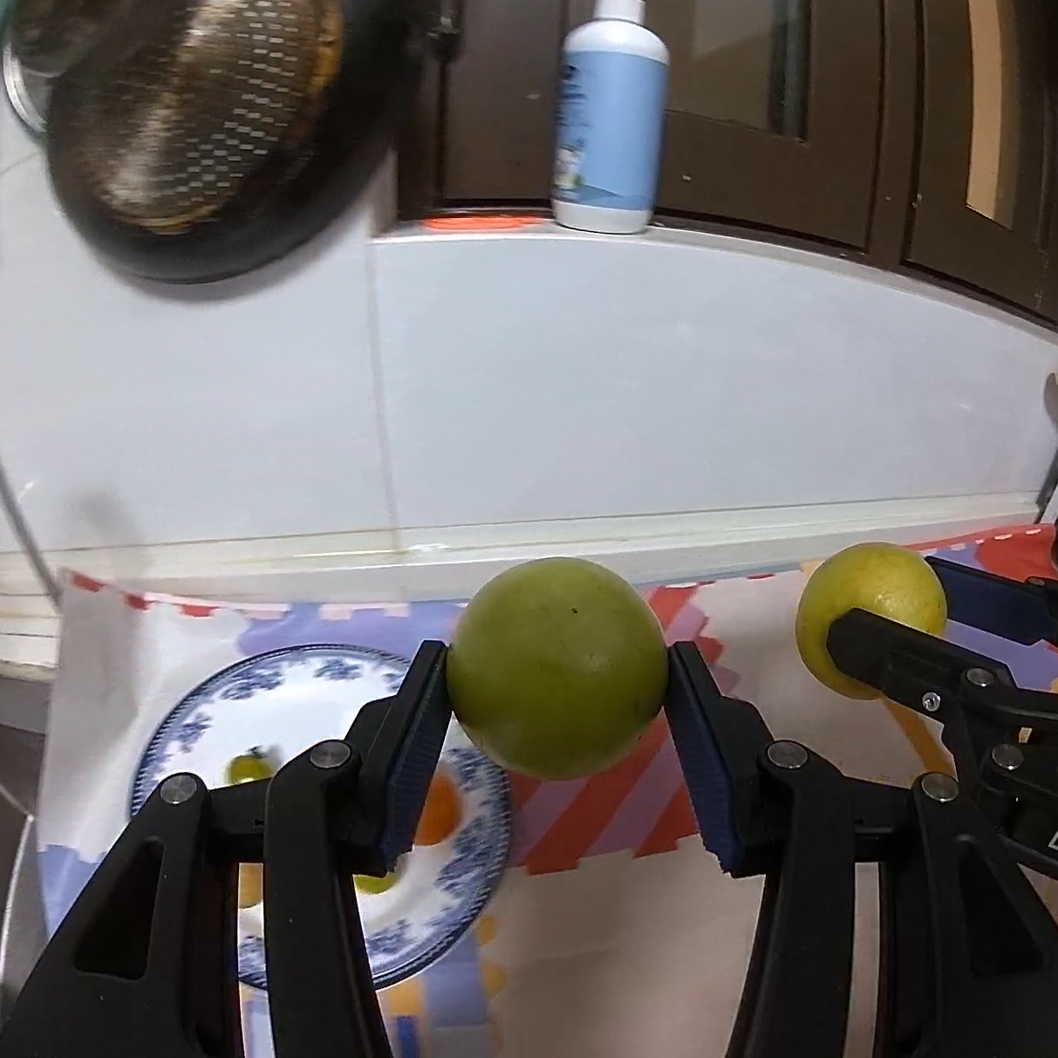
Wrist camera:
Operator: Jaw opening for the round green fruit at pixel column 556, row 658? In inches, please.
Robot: 1.7 inches.
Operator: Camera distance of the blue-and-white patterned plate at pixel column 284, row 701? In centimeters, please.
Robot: 28.2 centimeters.
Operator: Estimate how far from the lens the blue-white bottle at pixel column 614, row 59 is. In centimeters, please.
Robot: 20.6 centimeters.
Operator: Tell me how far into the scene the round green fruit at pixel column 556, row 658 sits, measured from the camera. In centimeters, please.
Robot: 9.6 centimeters.
